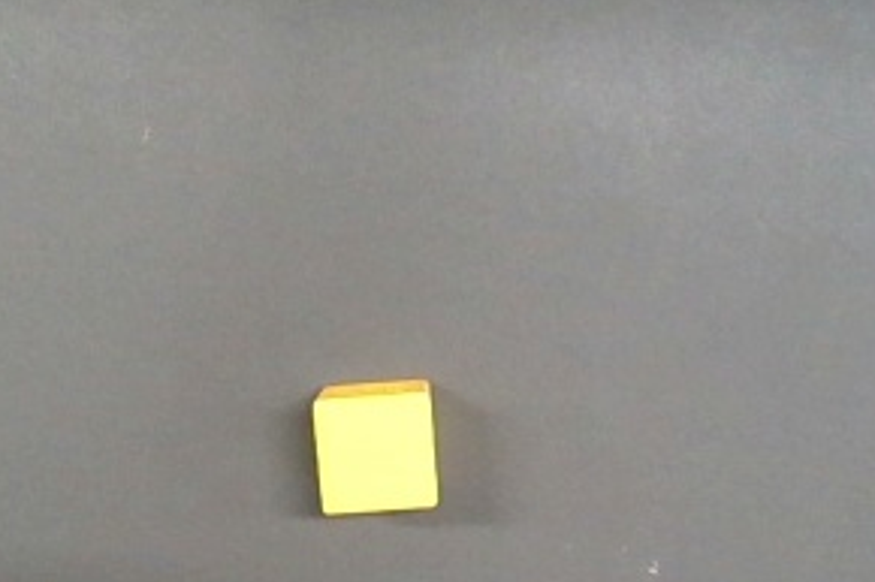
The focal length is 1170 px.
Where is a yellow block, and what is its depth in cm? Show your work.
Pixel: (369, 426)
Opposite edges: (370, 385), (380, 511)
Size in pixels = sqrt((380 - 370)**2 + (511 - 385)**2) = 126 px
True size ~ 5.4 cm
Depth = focal length * true size / size in pixels = 1170 * 5.4 / 126 = 50.1 cm
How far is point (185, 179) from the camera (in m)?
0.533
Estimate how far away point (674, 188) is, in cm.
52.4
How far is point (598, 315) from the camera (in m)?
0.536
